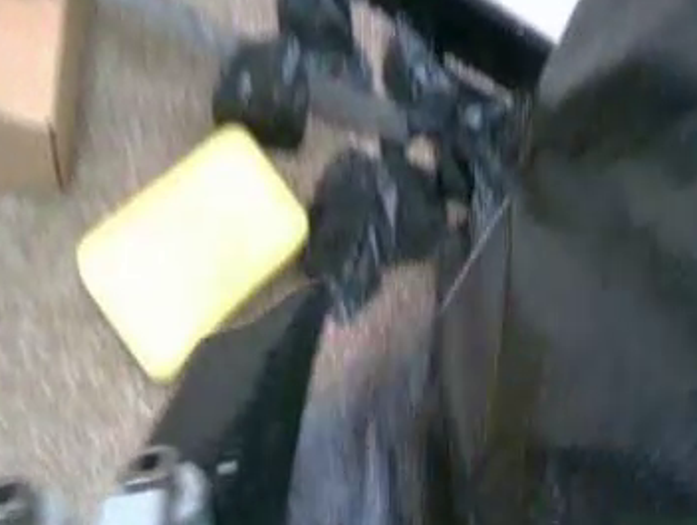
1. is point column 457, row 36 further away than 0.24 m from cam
yes
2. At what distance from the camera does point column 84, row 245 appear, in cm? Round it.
approximately 36 cm
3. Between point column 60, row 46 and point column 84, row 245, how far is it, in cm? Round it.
approximately 8 cm
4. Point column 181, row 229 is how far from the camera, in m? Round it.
approximately 0.37 m
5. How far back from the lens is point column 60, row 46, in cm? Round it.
approximately 36 cm
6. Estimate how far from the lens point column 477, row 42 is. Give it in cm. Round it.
approximately 49 cm
